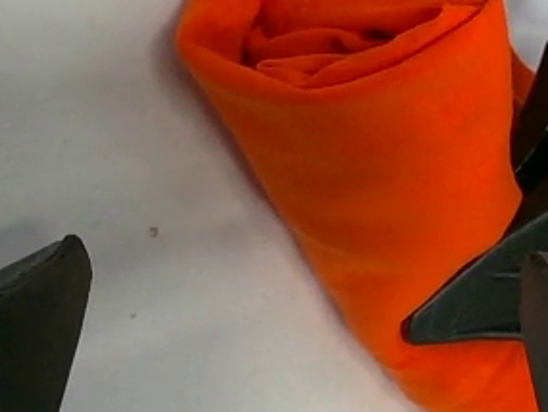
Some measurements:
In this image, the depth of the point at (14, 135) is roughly 17 cm.
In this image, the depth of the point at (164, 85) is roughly 20 cm.
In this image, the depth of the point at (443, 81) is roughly 18 cm.
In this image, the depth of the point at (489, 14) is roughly 19 cm.
